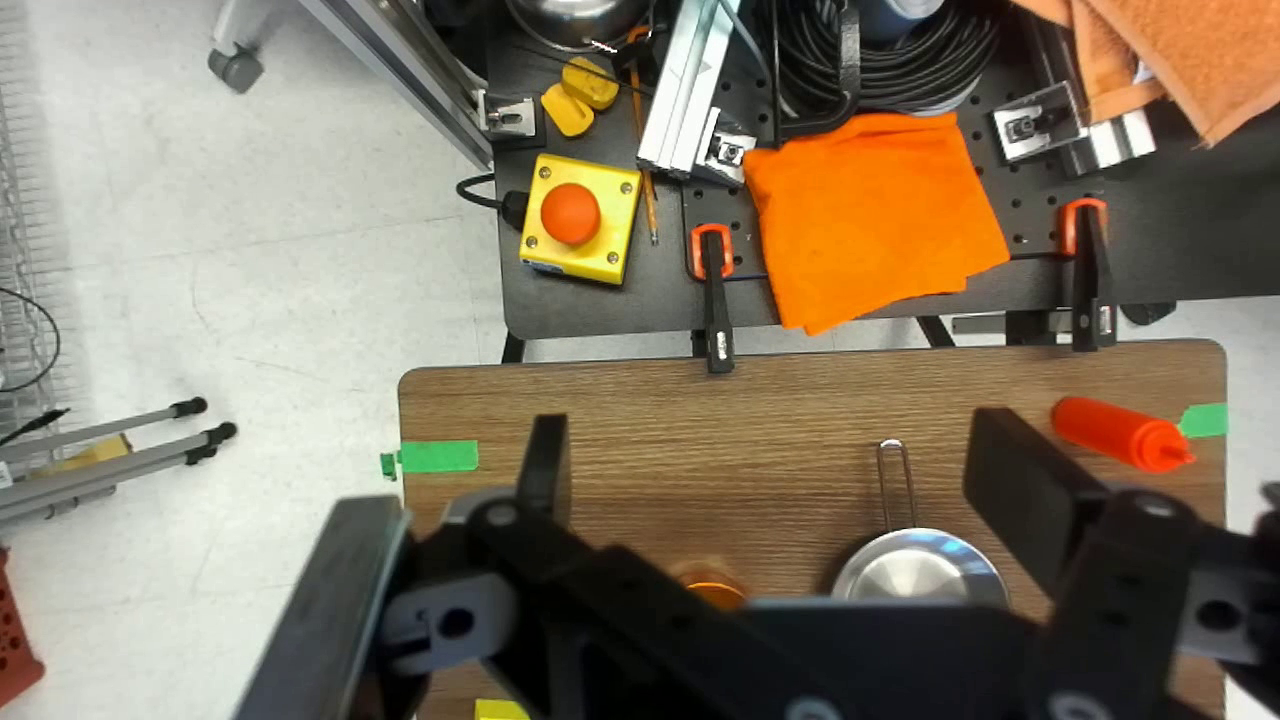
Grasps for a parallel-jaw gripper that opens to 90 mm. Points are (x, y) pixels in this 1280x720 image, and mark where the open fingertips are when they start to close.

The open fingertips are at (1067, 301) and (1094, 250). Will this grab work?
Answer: No

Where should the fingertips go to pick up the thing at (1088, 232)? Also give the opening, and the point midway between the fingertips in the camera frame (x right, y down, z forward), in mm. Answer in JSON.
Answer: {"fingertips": [[1035, 306], [1121, 289]], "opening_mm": 65, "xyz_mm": [317, -44, 526]}

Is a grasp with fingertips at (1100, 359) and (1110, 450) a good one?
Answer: No

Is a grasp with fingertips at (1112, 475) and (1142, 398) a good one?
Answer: Yes

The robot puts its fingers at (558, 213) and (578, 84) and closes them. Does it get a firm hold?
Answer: No

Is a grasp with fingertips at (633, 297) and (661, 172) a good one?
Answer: No

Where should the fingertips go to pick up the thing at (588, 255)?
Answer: [[521, 209], [645, 234]]

